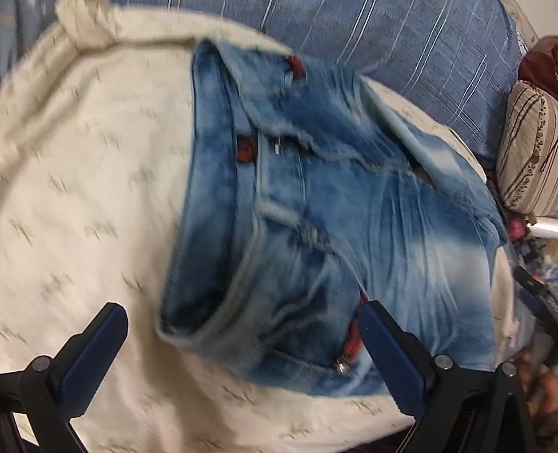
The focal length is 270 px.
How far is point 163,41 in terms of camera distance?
9.72 inches

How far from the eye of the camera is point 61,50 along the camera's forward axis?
16.2 cm

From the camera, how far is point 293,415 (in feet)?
0.451

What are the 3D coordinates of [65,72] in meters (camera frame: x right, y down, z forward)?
(-0.202, -0.154, 0.173)

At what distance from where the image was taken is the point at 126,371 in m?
0.109

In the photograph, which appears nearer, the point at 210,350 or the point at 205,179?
the point at 210,350

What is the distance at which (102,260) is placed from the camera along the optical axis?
0.414 ft

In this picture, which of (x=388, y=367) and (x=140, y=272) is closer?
(x=388, y=367)

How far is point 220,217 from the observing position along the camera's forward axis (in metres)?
0.169

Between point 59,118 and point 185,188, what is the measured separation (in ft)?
0.413

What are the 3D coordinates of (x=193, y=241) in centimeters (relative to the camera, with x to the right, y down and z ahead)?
(-5.0, 0.9, 15.4)

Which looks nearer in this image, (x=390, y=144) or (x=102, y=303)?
(x=102, y=303)

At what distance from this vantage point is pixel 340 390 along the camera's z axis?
149 mm

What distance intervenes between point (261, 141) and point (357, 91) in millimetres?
226

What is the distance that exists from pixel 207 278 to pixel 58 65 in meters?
0.249

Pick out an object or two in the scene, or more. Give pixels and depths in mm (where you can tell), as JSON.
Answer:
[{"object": "cream patterned cloth", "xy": [56, 200], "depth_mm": 127}, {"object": "striped beige pillow", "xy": [545, 152]}]

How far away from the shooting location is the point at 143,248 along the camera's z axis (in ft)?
0.458

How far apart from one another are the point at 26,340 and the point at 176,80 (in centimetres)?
24.3
